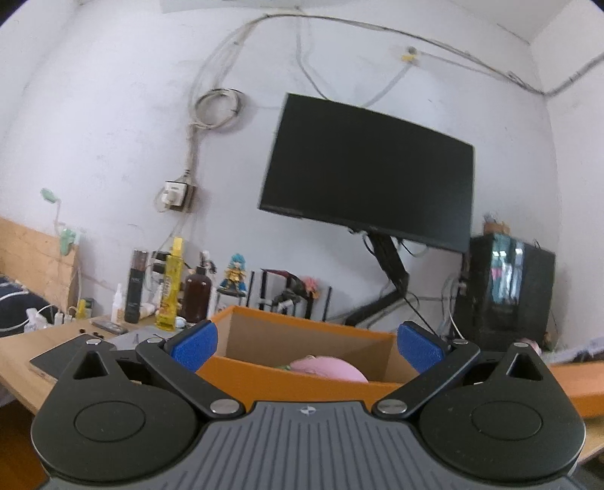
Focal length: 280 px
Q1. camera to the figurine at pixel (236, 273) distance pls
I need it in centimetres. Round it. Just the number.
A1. 67

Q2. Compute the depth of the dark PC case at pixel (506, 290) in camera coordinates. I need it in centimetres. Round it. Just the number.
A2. 76

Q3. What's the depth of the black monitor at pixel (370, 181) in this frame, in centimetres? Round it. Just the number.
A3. 68

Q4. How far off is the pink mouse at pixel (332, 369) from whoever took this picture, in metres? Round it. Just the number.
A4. 0.31

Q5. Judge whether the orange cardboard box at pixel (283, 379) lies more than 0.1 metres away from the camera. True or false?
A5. true

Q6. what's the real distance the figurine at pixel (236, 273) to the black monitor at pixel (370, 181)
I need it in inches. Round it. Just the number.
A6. 16

